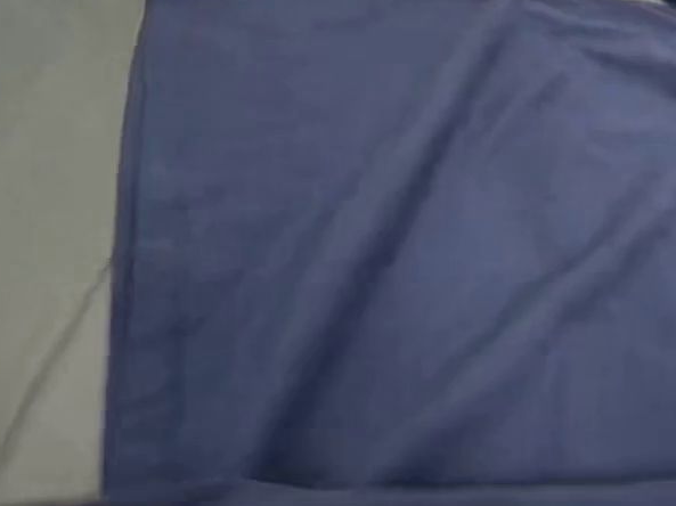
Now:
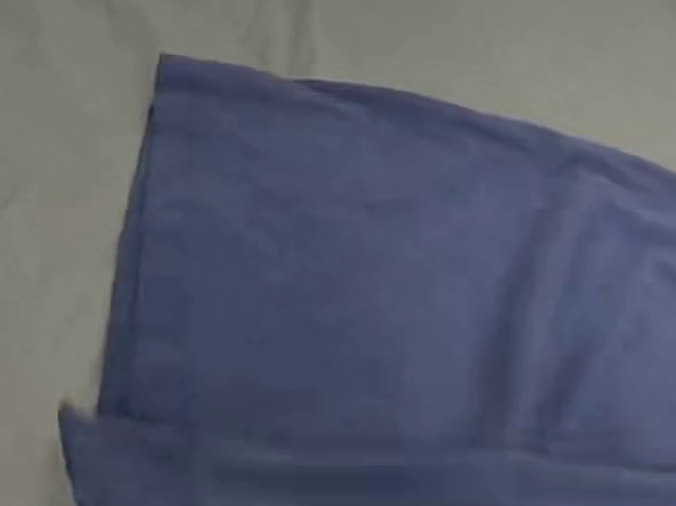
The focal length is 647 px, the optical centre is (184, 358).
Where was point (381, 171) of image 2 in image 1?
[331, 7]
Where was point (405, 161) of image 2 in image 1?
[351, 0]
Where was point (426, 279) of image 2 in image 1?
[368, 63]
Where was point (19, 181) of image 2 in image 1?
[56, 43]
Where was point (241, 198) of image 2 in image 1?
[220, 32]
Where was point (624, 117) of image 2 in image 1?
out of view
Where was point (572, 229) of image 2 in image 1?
[500, 31]
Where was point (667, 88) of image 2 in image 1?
out of view
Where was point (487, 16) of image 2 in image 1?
out of view
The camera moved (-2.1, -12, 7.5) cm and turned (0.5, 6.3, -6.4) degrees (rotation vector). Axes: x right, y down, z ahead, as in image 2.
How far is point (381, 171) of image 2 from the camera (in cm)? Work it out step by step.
Match in image 1: (331, 7)
Lens distortion: too large to triangulate
Estimated depth ≈ 31.0 cm
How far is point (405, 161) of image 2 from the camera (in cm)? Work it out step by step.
Match in image 1: (351, 0)
Lens distortion: too large to triangulate
Estimated depth ≈ 31.8 cm
